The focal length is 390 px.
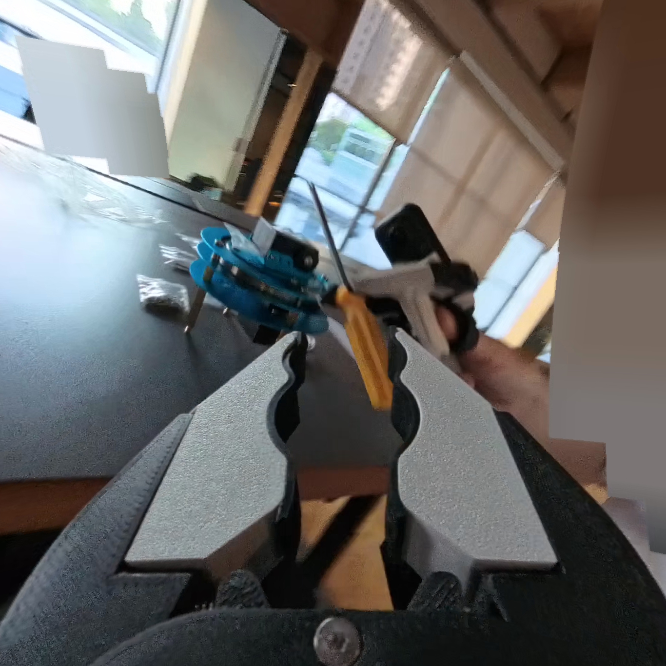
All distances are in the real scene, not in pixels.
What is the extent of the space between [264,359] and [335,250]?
0.14 metres

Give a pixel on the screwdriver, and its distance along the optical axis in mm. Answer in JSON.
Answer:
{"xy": [369, 352], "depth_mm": 209}

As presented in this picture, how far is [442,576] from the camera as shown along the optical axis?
5.6 cm

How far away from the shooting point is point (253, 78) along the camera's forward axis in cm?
305.2

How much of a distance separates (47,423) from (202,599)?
0.17 meters

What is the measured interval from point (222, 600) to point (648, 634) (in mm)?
60

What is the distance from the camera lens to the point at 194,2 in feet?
8.94

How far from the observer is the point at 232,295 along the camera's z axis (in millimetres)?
283

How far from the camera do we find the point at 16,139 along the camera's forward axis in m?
0.57

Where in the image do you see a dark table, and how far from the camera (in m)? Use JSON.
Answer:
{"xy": [33, 382], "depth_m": 0.203}

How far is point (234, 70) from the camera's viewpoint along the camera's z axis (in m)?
2.98

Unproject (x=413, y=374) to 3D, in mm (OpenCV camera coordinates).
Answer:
(23, 12, 106)

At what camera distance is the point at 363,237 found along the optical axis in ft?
15.50

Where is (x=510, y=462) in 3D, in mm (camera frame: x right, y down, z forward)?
(37, 27, 77)

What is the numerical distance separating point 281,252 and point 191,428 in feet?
0.76

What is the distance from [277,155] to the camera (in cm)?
326.3

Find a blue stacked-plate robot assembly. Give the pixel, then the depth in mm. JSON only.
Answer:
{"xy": [259, 286], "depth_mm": 287}
